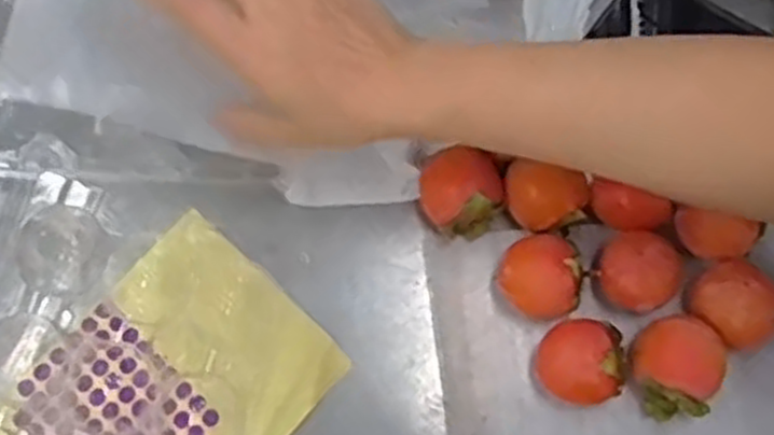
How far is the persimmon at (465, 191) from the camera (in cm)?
47.8
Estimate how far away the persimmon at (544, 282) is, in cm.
46.8
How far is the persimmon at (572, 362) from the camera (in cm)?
45.9
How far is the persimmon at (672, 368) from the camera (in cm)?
45.4
